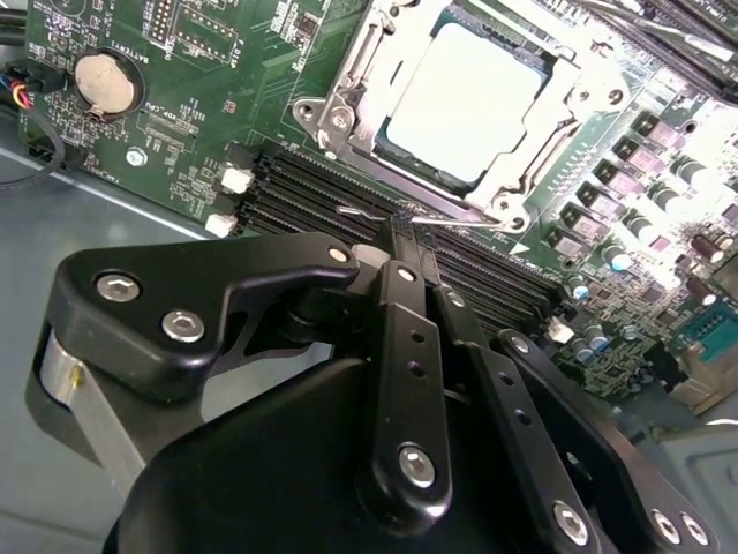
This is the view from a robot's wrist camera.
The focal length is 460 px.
In this image, the depth of the cpu near x=467, y=97 is roughly 15.4 cm.
Between point x=566, y=267 and the green motherboard near x=174, y=126, the one lying at greater depth is point x=566, y=267.
Of point x=549, y=54 and point x=121, y=144, the more distant from the viewpoint is point x=121, y=144.
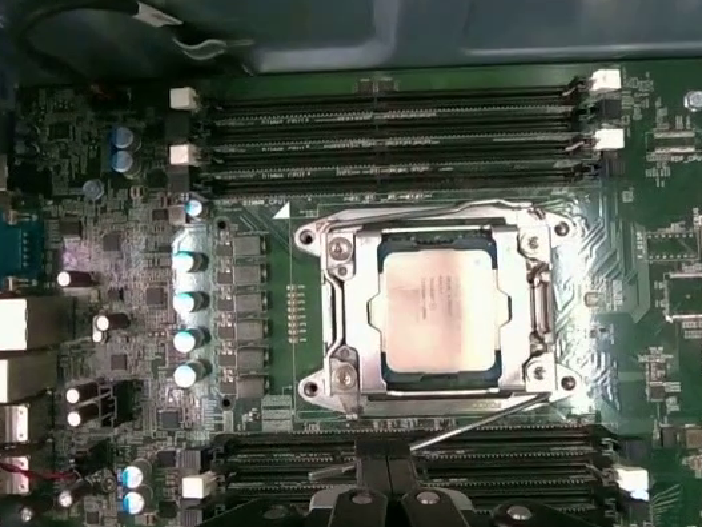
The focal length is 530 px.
In this image, the depth of the socket near x=444, y=306 is roughly 18.7 cm.
Of point x=145, y=326 and point x=500, y=0, the more distant from the viewpoint is point x=145, y=326.
